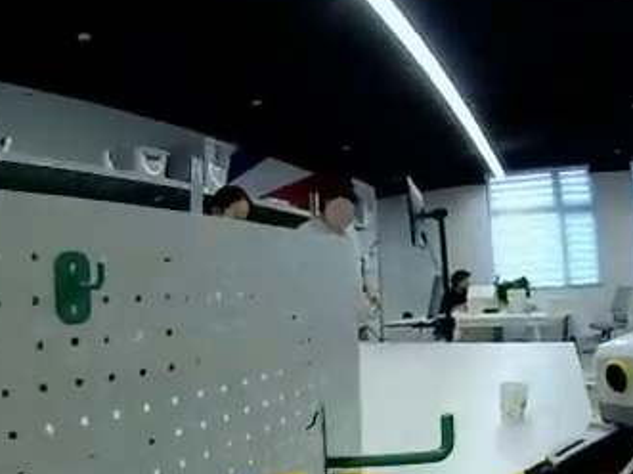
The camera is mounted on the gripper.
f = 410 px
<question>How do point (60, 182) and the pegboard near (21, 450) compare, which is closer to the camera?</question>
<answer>pegboard near (21, 450)</answer>
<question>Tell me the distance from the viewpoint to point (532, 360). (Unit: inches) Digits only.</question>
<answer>51.8</answer>
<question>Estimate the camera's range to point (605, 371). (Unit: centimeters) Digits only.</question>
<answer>21.9</answer>
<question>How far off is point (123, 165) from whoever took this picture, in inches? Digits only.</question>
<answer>112.6</answer>
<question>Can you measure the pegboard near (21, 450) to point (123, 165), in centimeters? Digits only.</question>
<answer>308.3</answer>
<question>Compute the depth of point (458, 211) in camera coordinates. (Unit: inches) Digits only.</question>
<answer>228.7</answer>
